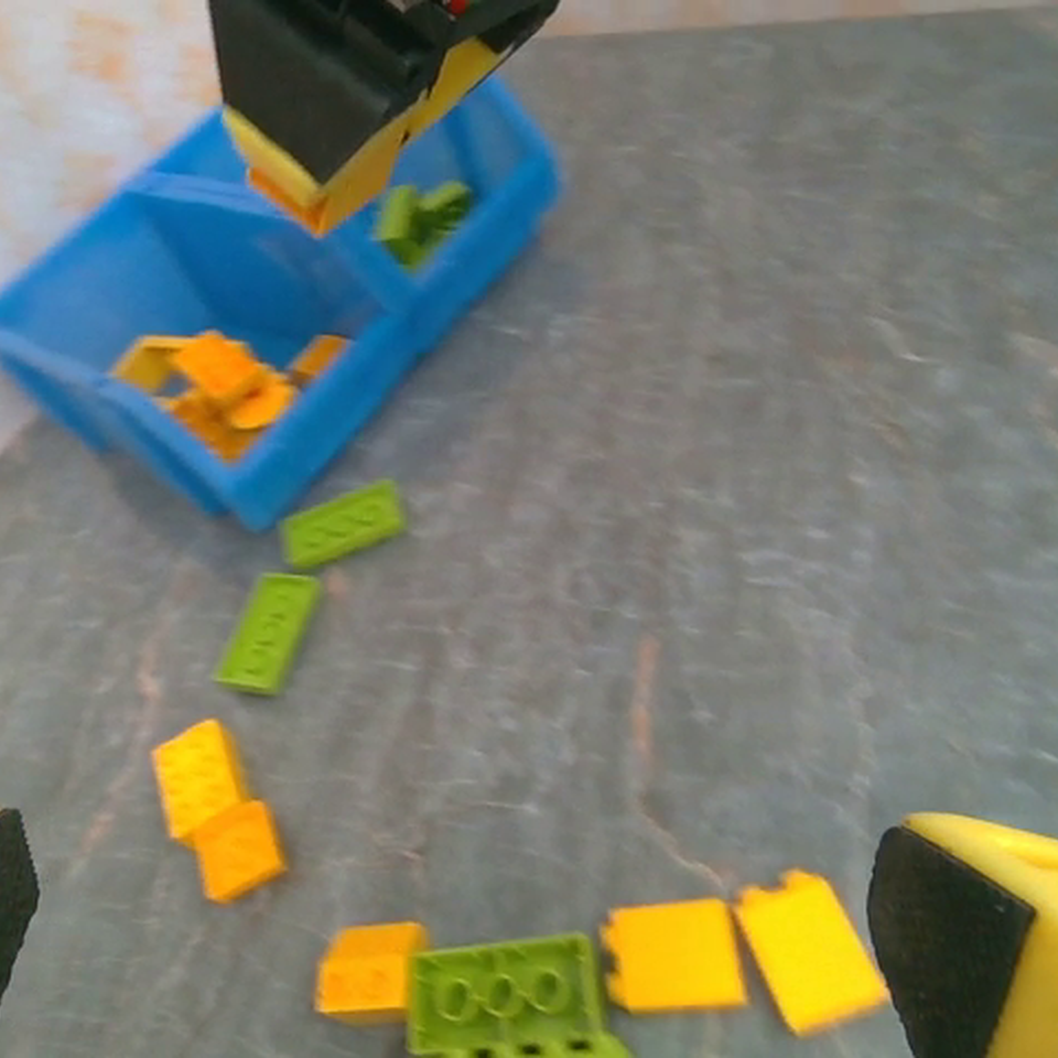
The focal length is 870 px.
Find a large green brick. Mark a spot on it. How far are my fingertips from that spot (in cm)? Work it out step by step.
Where the fingertips would meet: pixel (452, 851), depth ≈ 9.4 cm
Large green brick: pixel (508, 999), depth ≈ 29.3 cm
Forward = object depth - fingertip depth = 29.3 - 9.4 = 19.9 cm
Right of the fingertips ≈ 2.2 cm
Down from the fingertips ≈ 12.5 cm
Total distance = sqrt(forward^2 + right^2 + down^2) = sqrt(19.9^2 + 2.2^2 + 12.5^2) = 23.6 cm
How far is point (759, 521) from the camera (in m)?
0.397
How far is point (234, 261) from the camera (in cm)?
56.6
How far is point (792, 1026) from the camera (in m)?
0.267
